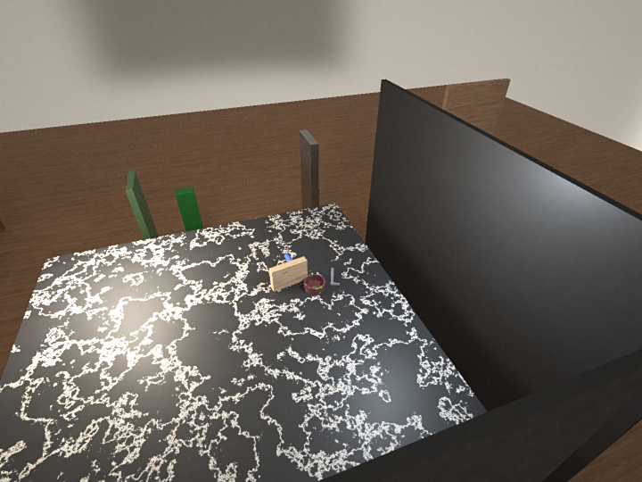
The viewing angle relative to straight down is 52 degrees.
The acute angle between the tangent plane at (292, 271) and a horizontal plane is 90 degrees.
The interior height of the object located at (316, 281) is 23mm.
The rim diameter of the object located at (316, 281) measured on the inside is 60mm.
